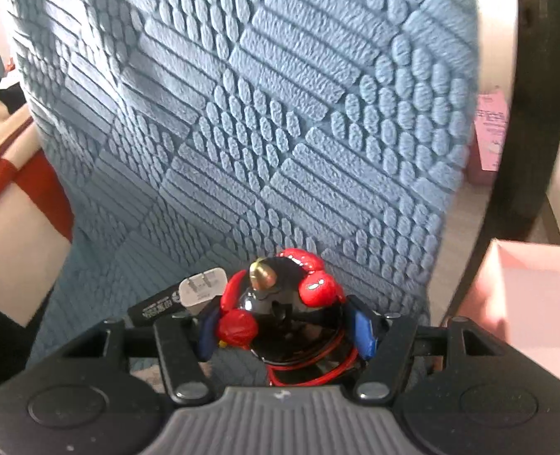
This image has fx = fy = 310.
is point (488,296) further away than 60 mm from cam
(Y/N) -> Y
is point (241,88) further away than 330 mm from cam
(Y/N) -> N
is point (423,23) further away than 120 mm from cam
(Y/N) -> N
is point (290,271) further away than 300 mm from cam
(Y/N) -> N
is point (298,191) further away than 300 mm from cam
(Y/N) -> N
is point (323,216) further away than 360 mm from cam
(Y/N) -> N
